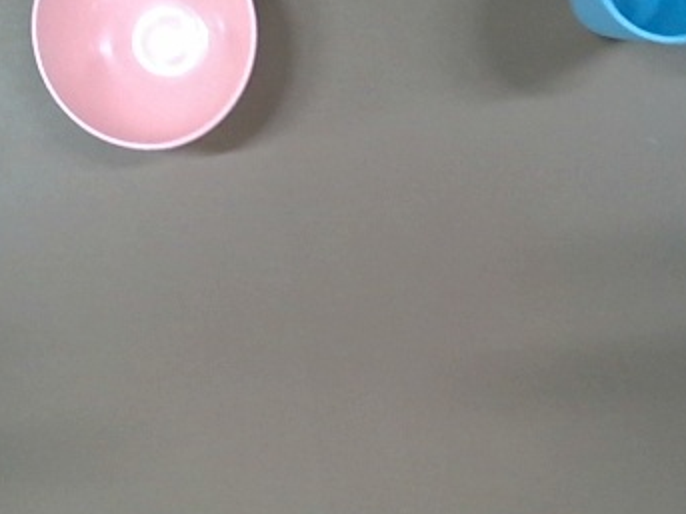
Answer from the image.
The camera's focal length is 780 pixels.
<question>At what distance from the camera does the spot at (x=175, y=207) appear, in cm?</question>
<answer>52.9 cm.</answer>
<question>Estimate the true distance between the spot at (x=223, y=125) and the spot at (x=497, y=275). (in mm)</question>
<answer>roughly 209 mm</answer>
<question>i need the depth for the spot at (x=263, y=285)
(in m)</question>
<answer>It's roughly 0.534 m from the lens.</answer>
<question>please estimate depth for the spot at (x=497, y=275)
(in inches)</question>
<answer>The spot at (x=497, y=275) sits about 20.7 in away.</answer>
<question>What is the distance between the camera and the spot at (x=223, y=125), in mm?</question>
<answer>Looks like 519 mm.</answer>
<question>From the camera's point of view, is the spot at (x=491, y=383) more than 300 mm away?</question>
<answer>yes</answer>
